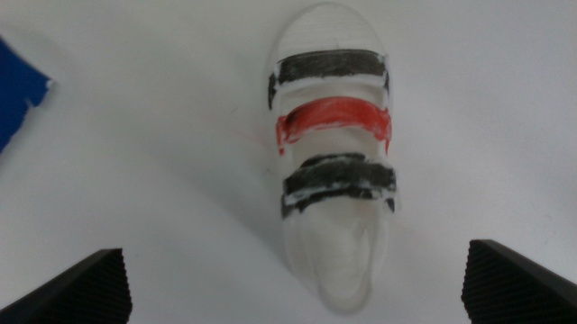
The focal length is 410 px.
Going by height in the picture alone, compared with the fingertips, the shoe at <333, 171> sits higher.
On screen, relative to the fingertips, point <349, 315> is lower.
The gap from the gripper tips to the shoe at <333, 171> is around 4 cm.
